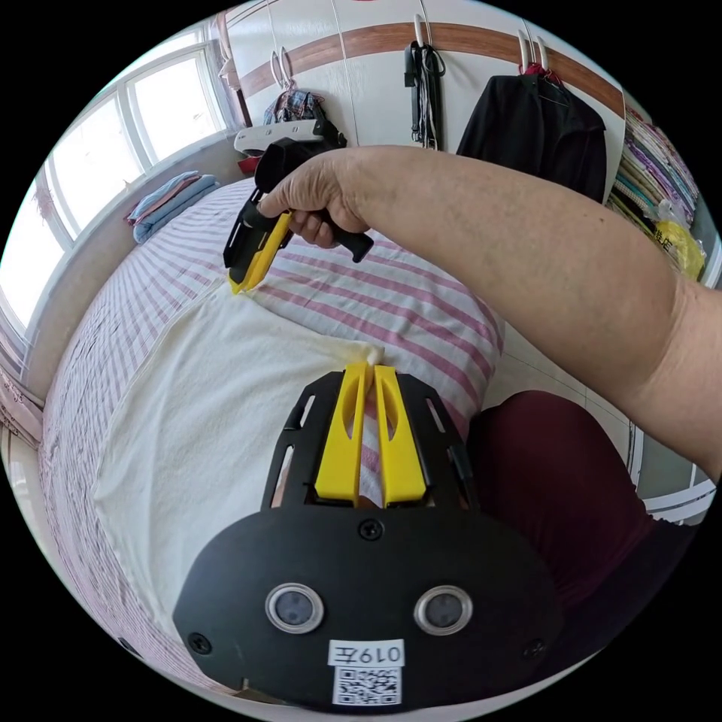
### How far apart are the surface at (289,337) and the surface at (222,424) in real space, point to point?
Options: 0.161m | 0.235m
0.161m

### in the picture how much farther away the surface at (380,273) is than the surface at (222,424)
Options: 0.100m | 0.149m
0.100m

### Please tell me the depth of the surface at (412,345) as seen from the camera.
Options: 0.283m | 0.399m | 0.562m
0.283m

### Find the depth of the surface at (467,353).
Options: 0.137m | 0.283m
0.283m

### Camera distance of the surface at (265,365)?
Options: 0.165m | 0.288m
0.288m

### What's the as-the-crow-flies distance from the surface at (471,310) to the surface at (265,365)?
Options: 0.133m | 0.211m | 0.332m
0.332m

### So how far away from us is the surface at (289,337) in this picture?
Options: 0.303m | 0.144m
0.303m

### How far do you reckon the surface at (412,345) is from the surface at (380,273)?
Options: 0.159m | 0.081m
0.159m

